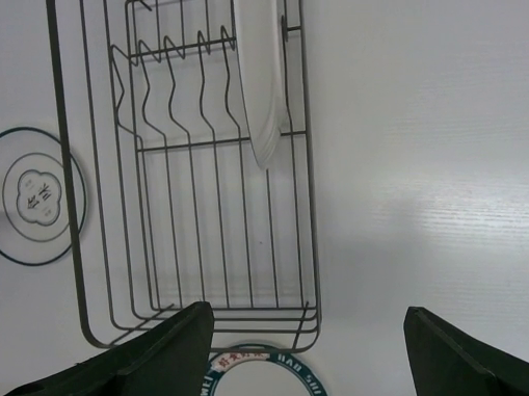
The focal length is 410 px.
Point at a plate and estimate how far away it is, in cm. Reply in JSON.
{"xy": [20, 208], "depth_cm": 54.9}
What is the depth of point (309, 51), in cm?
44.8
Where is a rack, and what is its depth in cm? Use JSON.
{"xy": [195, 223], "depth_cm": 49.5}
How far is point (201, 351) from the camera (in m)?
0.14
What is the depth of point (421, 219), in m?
0.44
